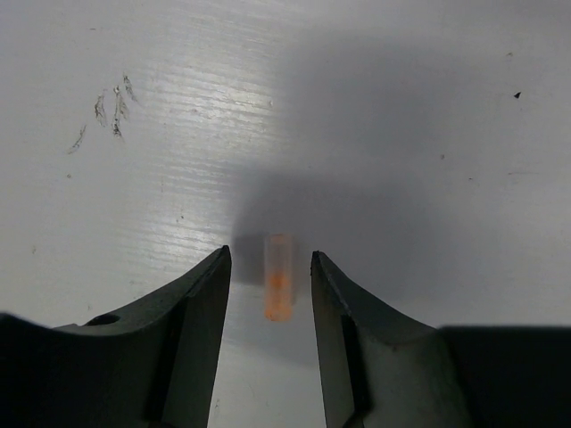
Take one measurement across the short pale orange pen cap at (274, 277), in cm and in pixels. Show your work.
Real span ≈ 1.3 cm
Edge pixels: (264, 277), (292, 277)
Span in the image = 292 − 264 = 28 px
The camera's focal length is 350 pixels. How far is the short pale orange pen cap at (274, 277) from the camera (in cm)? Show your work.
Distance = focal length × real span / span in the image = 350 × 1.3 / 28 = 16.2 cm
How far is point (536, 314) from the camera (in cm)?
16.2
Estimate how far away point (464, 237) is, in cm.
15.3
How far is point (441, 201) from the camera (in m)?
0.15
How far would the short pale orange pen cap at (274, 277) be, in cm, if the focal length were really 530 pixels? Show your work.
Distance = focal length × real span / span in the image = 530 × 1.3 / 28 = 24.6 cm
